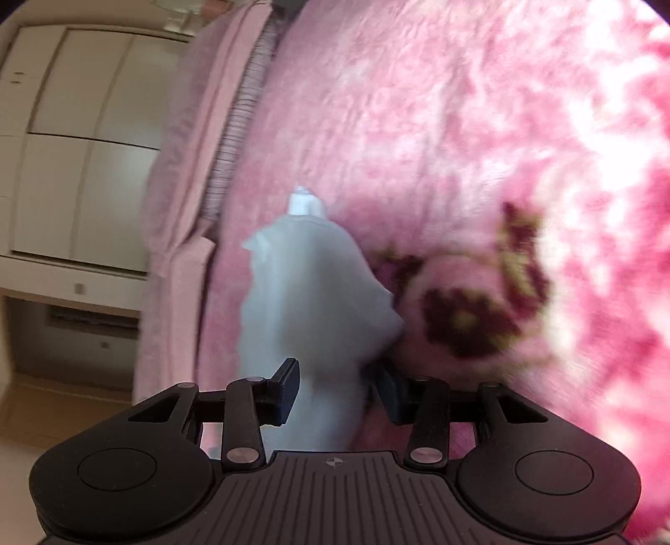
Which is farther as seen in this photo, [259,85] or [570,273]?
[259,85]

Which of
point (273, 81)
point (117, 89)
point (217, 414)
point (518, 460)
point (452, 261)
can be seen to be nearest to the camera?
point (518, 460)

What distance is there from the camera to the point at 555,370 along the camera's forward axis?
0.105 metres

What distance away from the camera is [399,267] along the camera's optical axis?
192 millimetres

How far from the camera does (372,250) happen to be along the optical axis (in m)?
0.219

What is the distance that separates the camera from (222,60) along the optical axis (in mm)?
507

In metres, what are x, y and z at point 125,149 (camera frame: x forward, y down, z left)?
(1.548, -0.929, 1.395)

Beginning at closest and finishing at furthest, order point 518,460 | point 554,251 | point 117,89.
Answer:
point 518,460, point 554,251, point 117,89

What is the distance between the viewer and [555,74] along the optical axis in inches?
3.94

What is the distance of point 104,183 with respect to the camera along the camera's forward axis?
5.136 ft

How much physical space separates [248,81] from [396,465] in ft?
2.512

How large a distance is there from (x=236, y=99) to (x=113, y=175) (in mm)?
1640

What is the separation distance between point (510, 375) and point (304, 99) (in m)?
0.427

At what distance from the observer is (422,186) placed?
0.606 feet

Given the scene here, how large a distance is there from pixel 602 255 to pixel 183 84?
2.652 feet

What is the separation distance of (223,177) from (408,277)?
639 millimetres

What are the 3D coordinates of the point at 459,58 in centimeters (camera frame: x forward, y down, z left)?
(15.6, -15.7, -8.2)

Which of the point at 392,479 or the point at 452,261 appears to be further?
the point at 452,261

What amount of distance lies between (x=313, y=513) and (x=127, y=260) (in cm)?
236.3

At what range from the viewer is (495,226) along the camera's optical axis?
0.453 ft

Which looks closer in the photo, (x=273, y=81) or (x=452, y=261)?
(x=452, y=261)

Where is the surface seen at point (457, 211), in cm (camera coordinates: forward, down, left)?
(16.0, -4.4, -6.6)

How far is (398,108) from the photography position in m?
0.211
